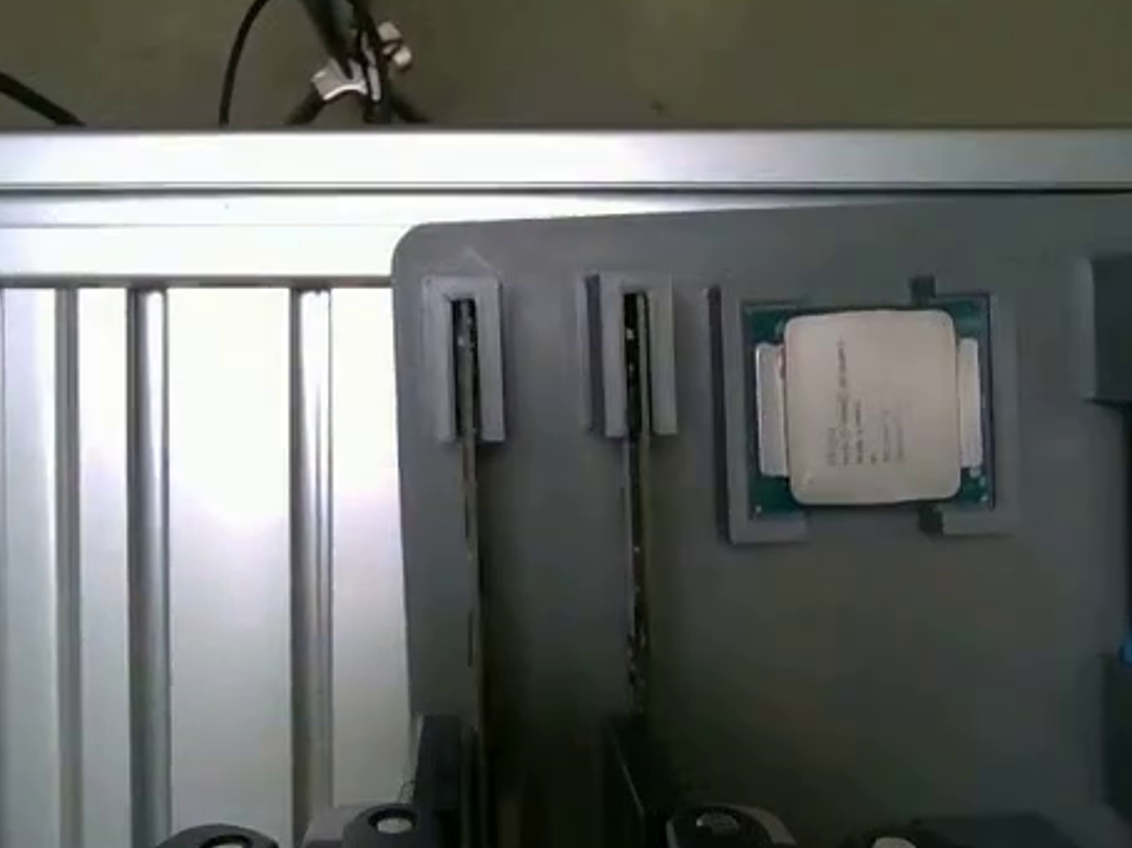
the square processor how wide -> It measures about 5.1 centimetres.
